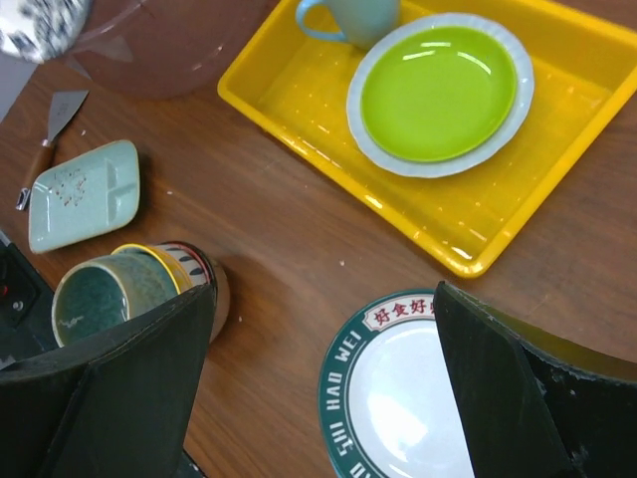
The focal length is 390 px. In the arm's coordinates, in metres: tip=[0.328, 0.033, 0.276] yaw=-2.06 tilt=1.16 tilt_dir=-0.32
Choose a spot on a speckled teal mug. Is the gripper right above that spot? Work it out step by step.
Speckled teal mug: pixel (105, 291)
Spot straight below the gripper: (413, 323)
Offset right in the image ≈ -0.300 m
Offset up in the image ≈ 0.033 m
Image right, in the arm's axes = (cos(yaw), sin(yaw)) = (cos(-2.06), sin(-2.06)) = (-0.470, -0.883)
Image up, in the arm's axes = (-sin(yaw), cos(yaw)) = (0.883, -0.470)
Move = offset right × image right + offset up × image up = -0.300 × (-0.470, -0.883) + 0.033 × (0.883, -0.470) = (0.170, 0.249) m
Target = tip + move = (0.328, 0.033) + (0.170, 0.249) = (0.498, 0.282) m
Distance to move = √(0.170² + 0.249²) = 0.301 m
Lined up (within 0.02 m)? 0.301 ≥ 0.02, so no
